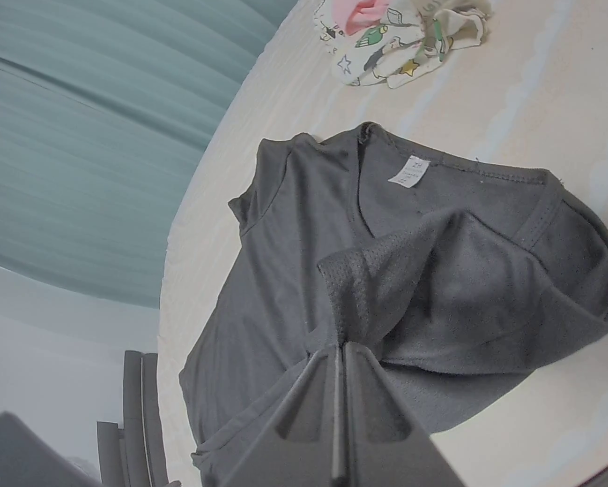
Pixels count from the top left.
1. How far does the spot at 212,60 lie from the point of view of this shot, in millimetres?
About 1165 millimetres from the camera.
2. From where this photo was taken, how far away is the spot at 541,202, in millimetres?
Depth: 92 millimetres.
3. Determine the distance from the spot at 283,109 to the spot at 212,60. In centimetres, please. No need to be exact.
Straight line: 120 centimetres.
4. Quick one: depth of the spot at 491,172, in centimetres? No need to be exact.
Maybe 12 centimetres.
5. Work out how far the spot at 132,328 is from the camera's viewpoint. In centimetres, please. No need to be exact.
Somewhere near 210 centimetres.
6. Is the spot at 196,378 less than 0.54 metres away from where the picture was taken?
yes
